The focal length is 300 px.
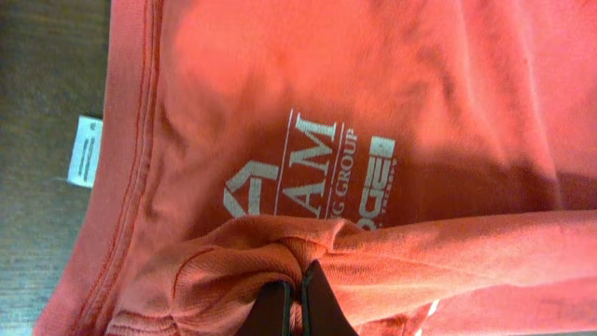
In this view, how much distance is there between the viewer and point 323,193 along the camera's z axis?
18.2 centimetres

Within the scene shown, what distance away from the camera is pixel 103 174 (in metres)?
0.155

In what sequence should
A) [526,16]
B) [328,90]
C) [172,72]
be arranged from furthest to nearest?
[526,16]
[328,90]
[172,72]

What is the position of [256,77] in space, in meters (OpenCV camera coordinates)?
(-0.023, -0.050, 0.164)

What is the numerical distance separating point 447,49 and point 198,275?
18.5 centimetres

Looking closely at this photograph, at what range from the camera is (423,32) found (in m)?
0.180

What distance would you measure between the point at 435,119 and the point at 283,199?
0.107 metres

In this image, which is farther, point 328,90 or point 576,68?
point 576,68

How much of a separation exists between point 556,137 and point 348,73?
0.536 feet

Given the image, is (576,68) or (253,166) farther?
(576,68)

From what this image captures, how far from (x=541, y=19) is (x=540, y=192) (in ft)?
0.394

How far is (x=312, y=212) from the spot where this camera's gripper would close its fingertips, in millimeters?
86

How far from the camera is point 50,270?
0.158 m

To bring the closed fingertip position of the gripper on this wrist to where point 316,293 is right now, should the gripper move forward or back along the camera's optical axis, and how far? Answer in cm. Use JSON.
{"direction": "back", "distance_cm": 2.5}

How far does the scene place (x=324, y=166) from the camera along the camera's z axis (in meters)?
0.181

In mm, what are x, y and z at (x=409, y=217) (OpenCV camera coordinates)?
(71, 31, 196)

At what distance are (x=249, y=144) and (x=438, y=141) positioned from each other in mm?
119

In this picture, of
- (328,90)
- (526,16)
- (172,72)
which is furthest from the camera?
(526,16)

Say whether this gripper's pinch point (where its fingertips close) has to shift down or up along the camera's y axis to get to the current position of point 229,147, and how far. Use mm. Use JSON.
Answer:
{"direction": "up", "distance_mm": 45}

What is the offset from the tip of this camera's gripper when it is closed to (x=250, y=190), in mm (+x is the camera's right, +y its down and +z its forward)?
(-27, -21, 77)

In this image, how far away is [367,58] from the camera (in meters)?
0.177

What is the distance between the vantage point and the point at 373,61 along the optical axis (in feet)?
0.583

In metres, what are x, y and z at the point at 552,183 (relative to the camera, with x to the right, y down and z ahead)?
(0.183, 0.010, 0.217)

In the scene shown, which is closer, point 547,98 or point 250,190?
point 250,190

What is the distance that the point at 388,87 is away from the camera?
181 mm

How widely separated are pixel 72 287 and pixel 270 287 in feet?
0.471

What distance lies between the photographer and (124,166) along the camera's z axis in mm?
157
